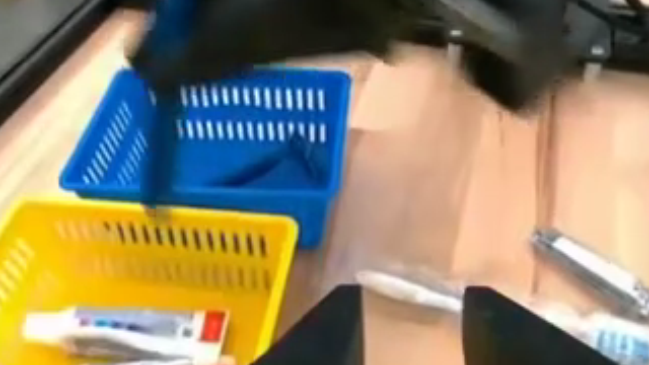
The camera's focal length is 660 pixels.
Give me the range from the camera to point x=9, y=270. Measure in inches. Roughly 13.3 inches.
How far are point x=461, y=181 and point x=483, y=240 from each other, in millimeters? Roughly 51 millimeters.
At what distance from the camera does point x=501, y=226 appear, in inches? Roughly 15.5 inches.
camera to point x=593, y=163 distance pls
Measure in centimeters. Roughly 43.1 centimeters.
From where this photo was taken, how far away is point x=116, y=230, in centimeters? Roughly 35.3 centimeters.
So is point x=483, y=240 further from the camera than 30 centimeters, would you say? Yes.
